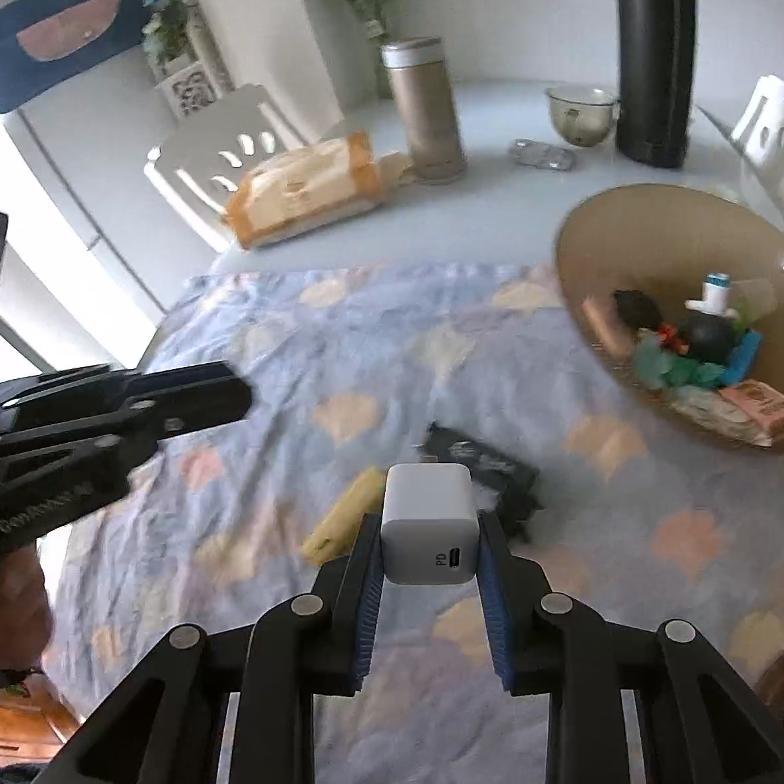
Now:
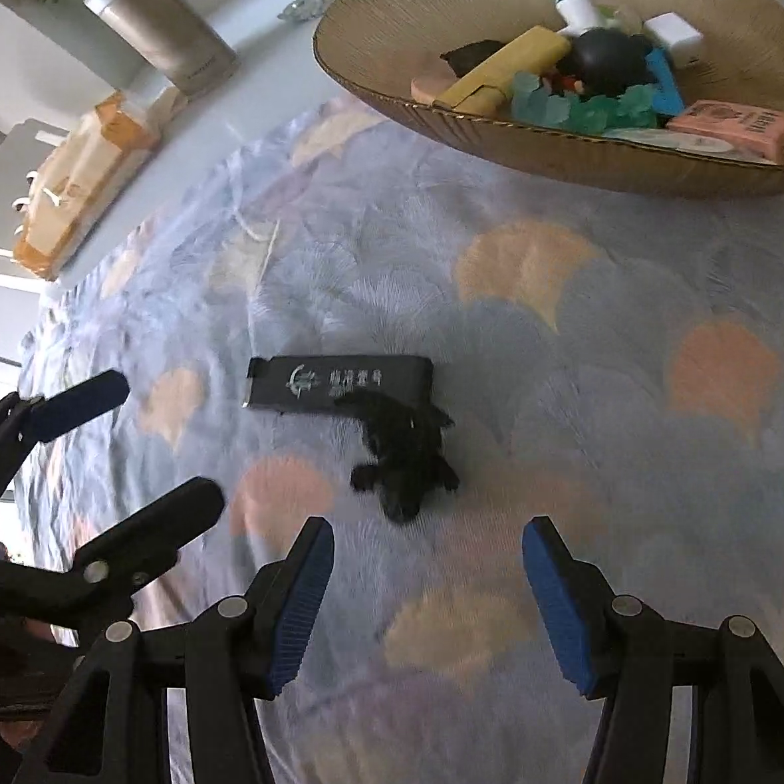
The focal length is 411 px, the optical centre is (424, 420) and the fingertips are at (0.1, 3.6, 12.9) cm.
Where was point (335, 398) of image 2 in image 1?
[480, 470]
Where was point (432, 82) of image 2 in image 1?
[601, 304]
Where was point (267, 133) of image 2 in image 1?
[479, 264]
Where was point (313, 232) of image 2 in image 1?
[495, 362]
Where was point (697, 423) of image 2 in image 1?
[662, 562]
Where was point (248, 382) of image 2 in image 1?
[425, 434]
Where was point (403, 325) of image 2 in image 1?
[530, 447]
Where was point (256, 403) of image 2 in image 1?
[423, 448]
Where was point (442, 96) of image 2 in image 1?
[605, 323]
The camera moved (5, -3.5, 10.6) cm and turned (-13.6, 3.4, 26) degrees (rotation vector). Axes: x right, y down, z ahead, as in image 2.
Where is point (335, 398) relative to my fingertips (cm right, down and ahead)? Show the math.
In image 1: (480, 470)
Lens distortion: small
Corrected for the turn = (480, 470) rotated by (13.6, -3.4, -26) degrees = (451, 351)
Parallax in x = 451 - 335 = 116 px
Pixels from centre = 451 - 424 = 27 px
Depth = (focal length * move right - pixels from centre * move ahead) / parallax = (411 * 5 - 27 * 10.6) / 116 = (2055 - 286.2) / 116 = 1768.8 / 116 = 15.2 cm
Right of the camera = (x - centre x) * depth / focal length = (335 - 424) * 15.2 / 411 = -3.3 cm
Down from the camera = (y - centre y) * depth / focal length = (398 - 420) * 15.2 / 411 = -0.8 cm
From the fingertips = (right, down, depth) - fingertips = (-3.3, -0.8, 15.2) - (0.1, 3.6, 12.9) = (-3.4, -4.4, 2.3) cm
Between the fingers? no
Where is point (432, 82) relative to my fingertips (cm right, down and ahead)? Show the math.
In image 1: (601, 304)
Lens distortion: too large to triangulate
Estimated depth ~ 15.3 cm
Right of the camera ~ 0.4 cm
Down from the camera ~ -16.8 cm
From the fingertips = (right, down, depth) - fingertips = (0.4, -16.8, 15.3) - (0.1, 3.6, 12.9) = (0.3, -20.4, 2.4) cm
Between the fingers? no
